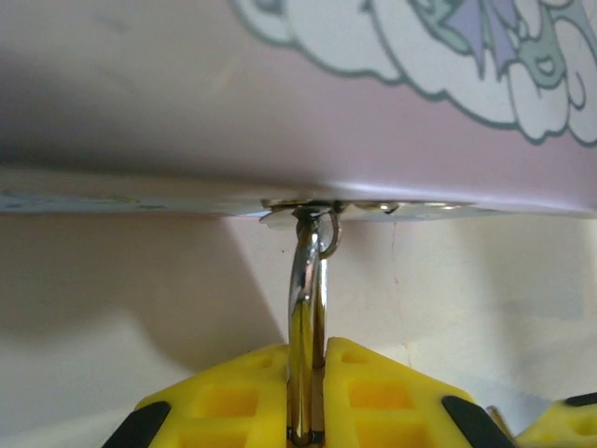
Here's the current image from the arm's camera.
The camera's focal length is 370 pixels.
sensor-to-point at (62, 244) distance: 3.2 inches
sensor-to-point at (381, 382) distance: 2.8 inches
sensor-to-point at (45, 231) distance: 3.2 inches
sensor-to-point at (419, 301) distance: 5.8 inches
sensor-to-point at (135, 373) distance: 3.5 inches
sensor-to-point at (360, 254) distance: 5.2 inches
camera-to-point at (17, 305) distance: 3.0 inches
